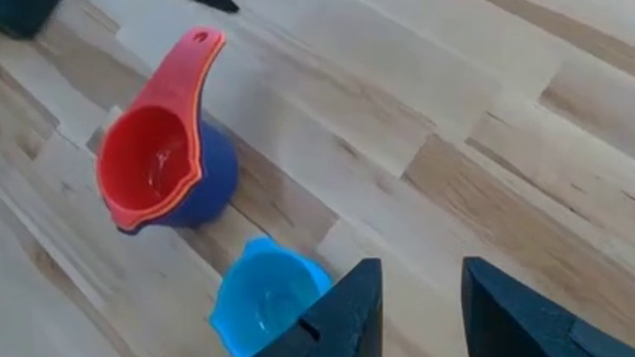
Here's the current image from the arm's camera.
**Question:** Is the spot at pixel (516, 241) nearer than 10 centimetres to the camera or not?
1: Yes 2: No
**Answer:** 2: No

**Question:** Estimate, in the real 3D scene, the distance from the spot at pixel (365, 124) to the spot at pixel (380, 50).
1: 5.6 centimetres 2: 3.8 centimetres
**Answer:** 1: 5.6 centimetres

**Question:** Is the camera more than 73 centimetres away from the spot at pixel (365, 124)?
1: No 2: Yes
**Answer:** 1: No

